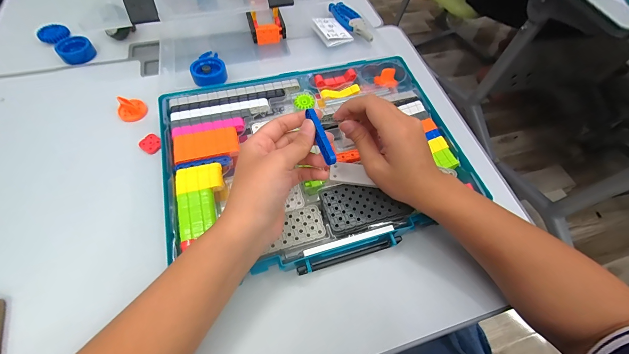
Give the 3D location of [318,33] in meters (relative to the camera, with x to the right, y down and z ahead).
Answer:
(0.008, -0.249, 0.470)

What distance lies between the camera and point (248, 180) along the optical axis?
0.220 m

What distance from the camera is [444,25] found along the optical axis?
1.548 meters

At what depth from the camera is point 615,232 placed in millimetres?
957

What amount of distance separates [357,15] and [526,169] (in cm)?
103.9

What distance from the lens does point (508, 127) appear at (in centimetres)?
122.3

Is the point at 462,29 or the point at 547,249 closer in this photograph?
the point at 547,249

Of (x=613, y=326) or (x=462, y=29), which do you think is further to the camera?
(x=462, y=29)

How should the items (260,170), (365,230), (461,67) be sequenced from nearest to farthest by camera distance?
(260,170) < (365,230) < (461,67)

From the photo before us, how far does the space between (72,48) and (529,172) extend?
1.442 meters

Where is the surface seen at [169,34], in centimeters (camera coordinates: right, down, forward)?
(-23.9, -23.6, 44.7)

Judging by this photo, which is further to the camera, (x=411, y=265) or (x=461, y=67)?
(x=461, y=67)

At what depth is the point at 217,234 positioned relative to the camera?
0.690 feet

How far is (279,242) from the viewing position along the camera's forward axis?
0.280m

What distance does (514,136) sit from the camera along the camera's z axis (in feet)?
3.963

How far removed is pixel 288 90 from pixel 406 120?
7.62 inches

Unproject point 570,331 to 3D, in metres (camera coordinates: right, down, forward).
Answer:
(0.235, 0.142, 0.249)

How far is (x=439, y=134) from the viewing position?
355 mm

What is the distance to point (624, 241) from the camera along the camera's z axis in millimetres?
961

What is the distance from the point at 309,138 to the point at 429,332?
9.28 inches

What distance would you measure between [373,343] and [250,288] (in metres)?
0.138

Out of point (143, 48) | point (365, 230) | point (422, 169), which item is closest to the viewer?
point (422, 169)

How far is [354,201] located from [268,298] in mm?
140
